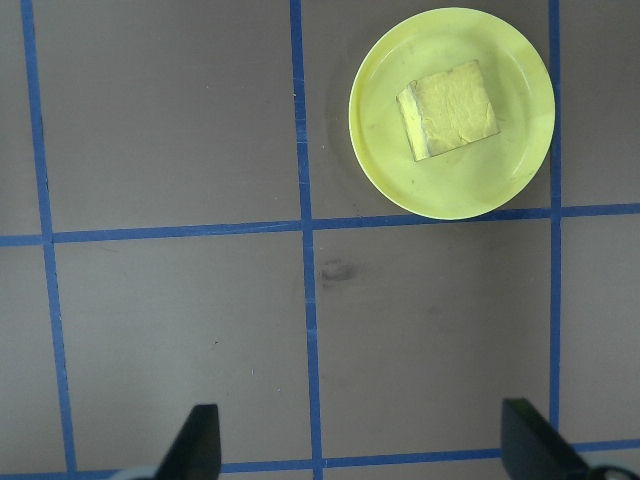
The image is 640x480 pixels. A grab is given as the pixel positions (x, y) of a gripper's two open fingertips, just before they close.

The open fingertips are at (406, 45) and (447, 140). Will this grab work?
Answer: No

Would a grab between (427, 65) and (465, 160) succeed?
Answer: Yes

